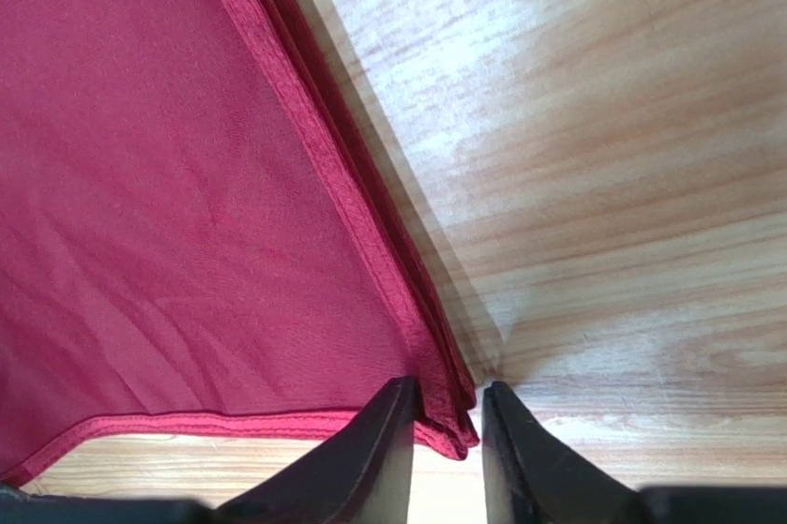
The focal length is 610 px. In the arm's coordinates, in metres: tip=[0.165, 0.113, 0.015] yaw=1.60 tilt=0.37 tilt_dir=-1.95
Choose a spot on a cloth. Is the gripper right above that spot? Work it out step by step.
Cloth: pixel (141, 272)
Where the gripper would land: (445, 390)
Offset right in the image ≈ -0.092 m
Offset up in the image ≈ 0.012 m
Image right, in the arm's axes = (cos(yaw), sin(yaw)) = (cos(1.60), sin(1.60)) = (-0.029, 1.000)
Image up, in the arm's axes = (-sin(yaw), cos(yaw)) = (-1.000, -0.029)
Move = offset right · image right + offset up · image up = -0.092 · (-0.029, 1.000) + 0.012 · (-1.000, -0.029) = (-0.009, -0.092) m
New position = tip + move = (0.165, 0.113) + (-0.009, -0.092) = (0.156, 0.021) m
Distance to move = √((-0.009)² + (-0.092)²) = 0.092 m
Lined up (within 0.02 m)? 0.092 ≥ 0.02, so no
